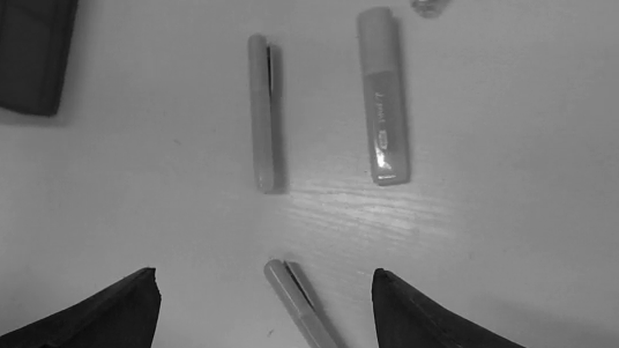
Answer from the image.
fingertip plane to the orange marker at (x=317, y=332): 58 millimeters.
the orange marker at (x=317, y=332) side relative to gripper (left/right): Right.
